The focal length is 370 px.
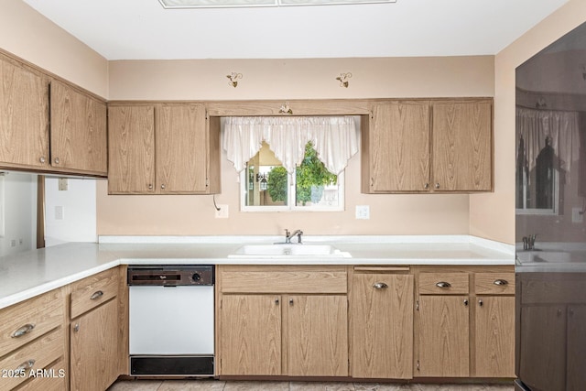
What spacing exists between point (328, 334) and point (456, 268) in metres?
0.95

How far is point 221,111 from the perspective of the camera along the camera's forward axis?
9.28ft

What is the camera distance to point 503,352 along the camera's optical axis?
240 centimetres

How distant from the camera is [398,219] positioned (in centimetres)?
307

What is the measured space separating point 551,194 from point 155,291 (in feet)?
7.54

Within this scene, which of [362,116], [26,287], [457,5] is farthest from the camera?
[362,116]

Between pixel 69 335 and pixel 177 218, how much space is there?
1275 mm

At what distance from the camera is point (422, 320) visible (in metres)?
2.42

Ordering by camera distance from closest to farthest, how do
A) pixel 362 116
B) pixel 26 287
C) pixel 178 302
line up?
pixel 26 287, pixel 178 302, pixel 362 116

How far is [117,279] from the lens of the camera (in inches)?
96.2

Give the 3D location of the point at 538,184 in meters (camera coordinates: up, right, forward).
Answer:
(0.03, 0.62, 0.92)

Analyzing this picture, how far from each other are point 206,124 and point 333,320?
170 centimetres

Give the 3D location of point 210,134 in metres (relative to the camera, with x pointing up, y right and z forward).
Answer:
(0.47, -0.64, 2.83)

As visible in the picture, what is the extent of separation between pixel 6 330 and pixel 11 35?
4.81 feet

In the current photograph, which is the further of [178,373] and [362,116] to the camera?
[362,116]

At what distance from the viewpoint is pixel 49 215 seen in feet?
10.0

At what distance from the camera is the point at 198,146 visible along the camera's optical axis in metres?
2.80

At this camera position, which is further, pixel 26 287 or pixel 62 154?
pixel 62 154

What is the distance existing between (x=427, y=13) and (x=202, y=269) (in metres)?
2.10

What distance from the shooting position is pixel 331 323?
2445mm

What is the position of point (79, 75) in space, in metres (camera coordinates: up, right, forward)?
(0.82, -1.46, 2.51)

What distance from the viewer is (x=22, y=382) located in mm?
1614

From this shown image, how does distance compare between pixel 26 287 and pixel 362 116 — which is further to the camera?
pixel 362 116
